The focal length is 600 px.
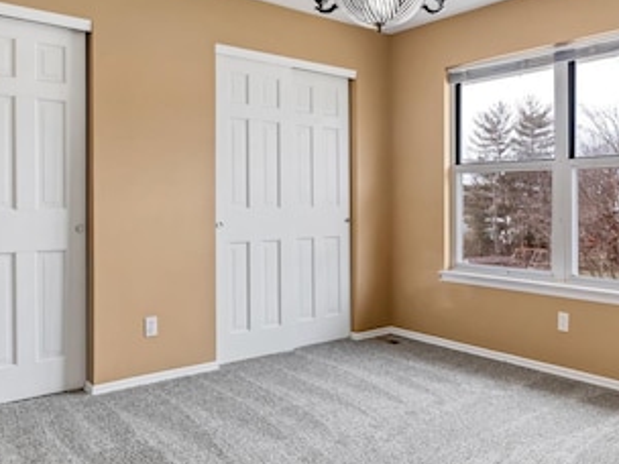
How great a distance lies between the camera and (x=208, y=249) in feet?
13.5

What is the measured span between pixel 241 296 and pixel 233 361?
45cm

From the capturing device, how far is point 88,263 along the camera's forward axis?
12.2ft

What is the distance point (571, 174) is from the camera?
378 cm

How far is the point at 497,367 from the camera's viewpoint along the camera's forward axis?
13.1ft

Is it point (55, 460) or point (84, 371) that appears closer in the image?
point (55, 460)

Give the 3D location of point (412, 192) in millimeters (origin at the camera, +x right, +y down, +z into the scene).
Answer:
(857, -329, 4861)

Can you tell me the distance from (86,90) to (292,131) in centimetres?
147

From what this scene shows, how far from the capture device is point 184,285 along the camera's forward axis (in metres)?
4.01

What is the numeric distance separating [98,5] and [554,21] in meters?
2.84

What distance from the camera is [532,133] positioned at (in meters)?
4.02

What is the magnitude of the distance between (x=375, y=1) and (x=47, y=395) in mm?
2879

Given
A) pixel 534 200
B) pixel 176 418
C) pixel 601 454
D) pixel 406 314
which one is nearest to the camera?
pixel 601 454

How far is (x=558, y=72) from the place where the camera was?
3815 millimetres

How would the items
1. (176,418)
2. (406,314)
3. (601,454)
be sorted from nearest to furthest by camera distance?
(601,454) → (176,418) → (406,314)

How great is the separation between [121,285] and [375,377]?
1.68 metres

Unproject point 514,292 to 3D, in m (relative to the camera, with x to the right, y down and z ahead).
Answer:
(1.43, 0.42, 4.07)

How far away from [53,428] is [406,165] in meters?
3.13

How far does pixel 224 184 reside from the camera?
13.9ft

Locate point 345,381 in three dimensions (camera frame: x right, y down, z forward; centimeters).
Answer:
(23, 93, 377)

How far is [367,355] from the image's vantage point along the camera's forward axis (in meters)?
4.36

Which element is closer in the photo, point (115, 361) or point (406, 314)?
point (115, 361)
